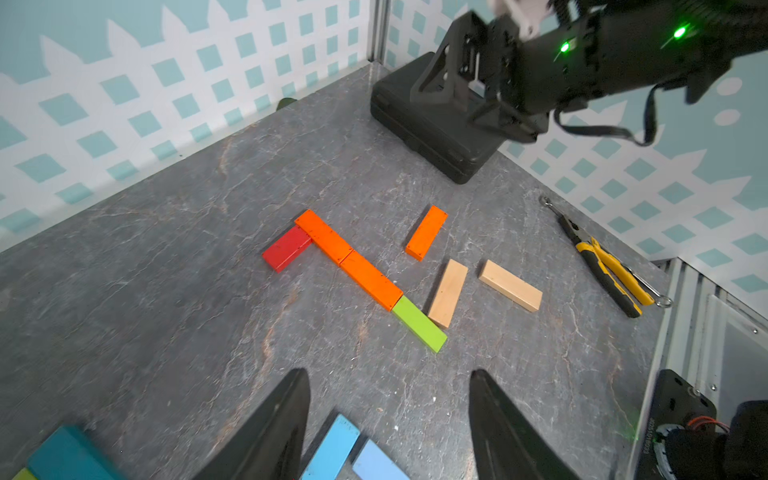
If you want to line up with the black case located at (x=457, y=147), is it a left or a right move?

right

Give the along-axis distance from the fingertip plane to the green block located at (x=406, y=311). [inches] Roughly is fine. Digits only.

8

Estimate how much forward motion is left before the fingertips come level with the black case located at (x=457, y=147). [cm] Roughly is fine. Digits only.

39

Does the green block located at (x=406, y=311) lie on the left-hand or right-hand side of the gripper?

right

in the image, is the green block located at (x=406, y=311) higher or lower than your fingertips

higher

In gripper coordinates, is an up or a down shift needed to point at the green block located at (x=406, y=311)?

down

